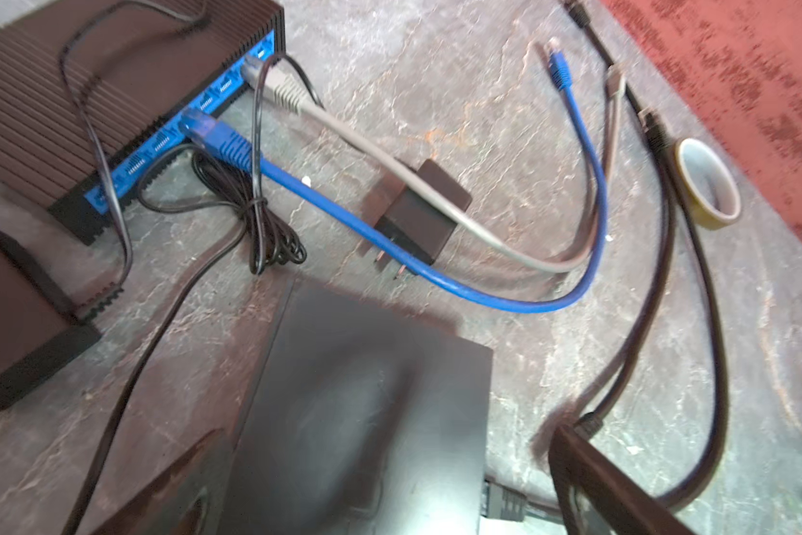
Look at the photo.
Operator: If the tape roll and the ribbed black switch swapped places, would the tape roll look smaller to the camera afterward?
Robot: no
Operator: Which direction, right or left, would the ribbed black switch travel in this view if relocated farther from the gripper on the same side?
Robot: left
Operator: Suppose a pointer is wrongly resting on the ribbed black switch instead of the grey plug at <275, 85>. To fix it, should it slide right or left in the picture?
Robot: right
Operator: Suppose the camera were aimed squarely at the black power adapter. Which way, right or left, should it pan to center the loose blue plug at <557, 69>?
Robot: right
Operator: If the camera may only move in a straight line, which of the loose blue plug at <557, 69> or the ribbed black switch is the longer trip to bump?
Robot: the loose blue plug
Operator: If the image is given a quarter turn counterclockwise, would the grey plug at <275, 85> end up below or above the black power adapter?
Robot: below
